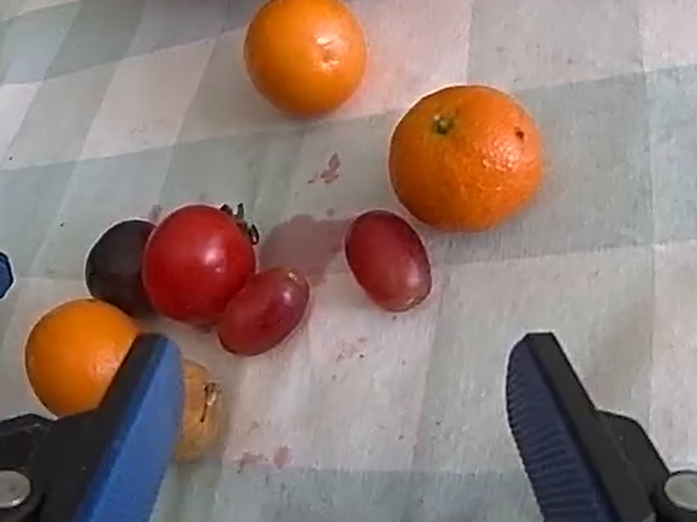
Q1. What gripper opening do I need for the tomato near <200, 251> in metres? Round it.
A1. 0.03

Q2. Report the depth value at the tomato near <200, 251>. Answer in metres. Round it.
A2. 0.19

